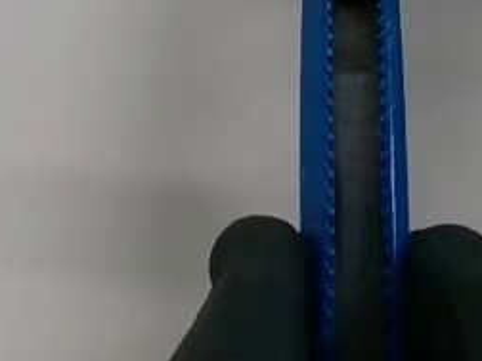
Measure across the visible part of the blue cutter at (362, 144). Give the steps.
Actual span ≈ 1.3 cm
Edges: (300, 146), (403, 143)
Span in the image = sqrt((403 - 300)^2 + (146 - 143)^2) = 103 px
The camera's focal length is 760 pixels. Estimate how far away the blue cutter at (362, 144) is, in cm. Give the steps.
Depth = focal length * actual span / span in the image = 760 * 1.3 / 103 = 9.6 cm
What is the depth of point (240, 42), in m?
0.16
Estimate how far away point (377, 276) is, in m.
0.09
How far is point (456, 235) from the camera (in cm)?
9.0
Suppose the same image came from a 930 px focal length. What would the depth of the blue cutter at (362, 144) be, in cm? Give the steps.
Depth = focal length * actual span / span in the image = 930 * 1.3 / 103 = 11.7 cm
